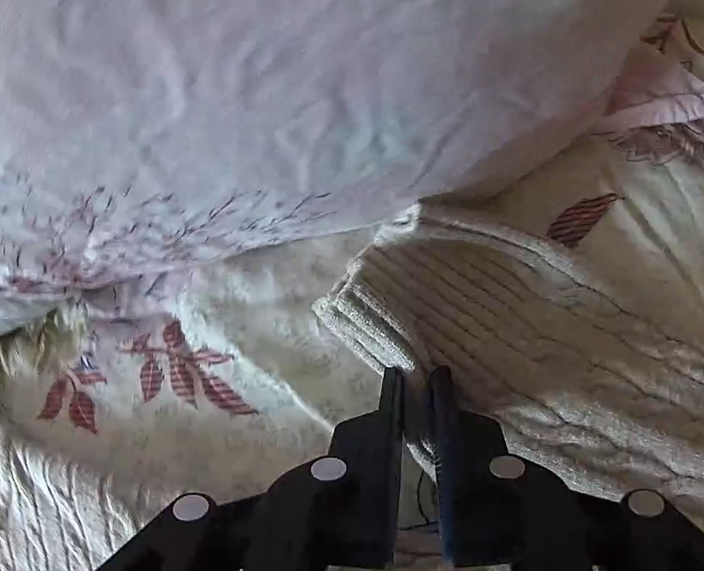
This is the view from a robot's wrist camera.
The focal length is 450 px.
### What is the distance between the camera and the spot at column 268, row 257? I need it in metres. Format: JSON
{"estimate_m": 0.131}

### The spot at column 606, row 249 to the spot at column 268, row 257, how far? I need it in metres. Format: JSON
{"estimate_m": 0.097}

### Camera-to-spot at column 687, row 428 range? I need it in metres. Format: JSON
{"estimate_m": 0.082}

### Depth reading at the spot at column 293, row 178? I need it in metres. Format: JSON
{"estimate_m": 0.101}

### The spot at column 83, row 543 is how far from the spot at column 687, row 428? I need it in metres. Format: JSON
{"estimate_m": 0.165}

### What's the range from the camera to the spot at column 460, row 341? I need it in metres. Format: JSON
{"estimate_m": 0.108}

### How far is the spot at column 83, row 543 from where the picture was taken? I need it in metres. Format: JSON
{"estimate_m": 0.097}

